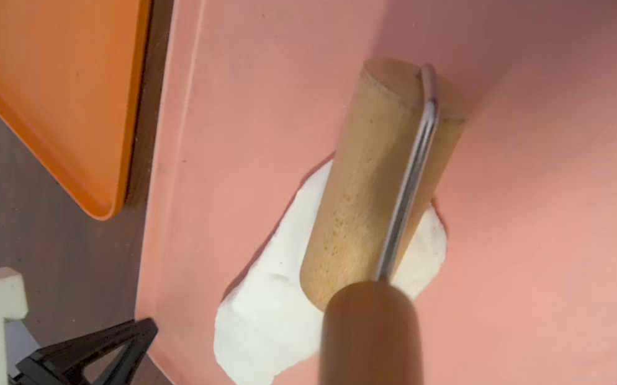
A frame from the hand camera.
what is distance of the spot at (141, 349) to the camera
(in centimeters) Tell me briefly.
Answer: Roughly 36.7 centimeters.
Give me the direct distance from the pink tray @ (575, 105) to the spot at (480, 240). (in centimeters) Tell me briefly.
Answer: Approximately 6.4 centimeters.
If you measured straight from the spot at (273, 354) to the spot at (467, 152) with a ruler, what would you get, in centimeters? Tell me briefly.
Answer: ~18.4 centimeters
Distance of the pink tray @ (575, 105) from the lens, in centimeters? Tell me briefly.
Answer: The depth is 14.5 centimeters.
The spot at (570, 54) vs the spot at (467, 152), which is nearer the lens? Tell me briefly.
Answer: The spot at (570, 54), it seems.
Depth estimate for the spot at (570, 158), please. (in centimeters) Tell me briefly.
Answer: It's 15.0 centimeters away.
